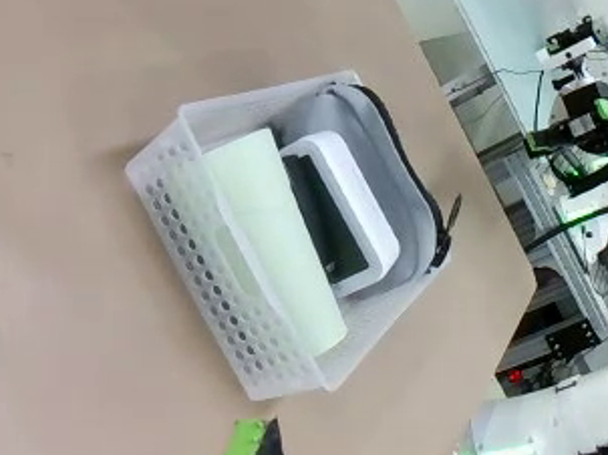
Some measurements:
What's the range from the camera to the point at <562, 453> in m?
0.958m
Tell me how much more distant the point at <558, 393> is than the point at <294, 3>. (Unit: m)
0.128m
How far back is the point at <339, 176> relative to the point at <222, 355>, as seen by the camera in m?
0.082m
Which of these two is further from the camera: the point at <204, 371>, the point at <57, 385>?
The point at <204, 371>
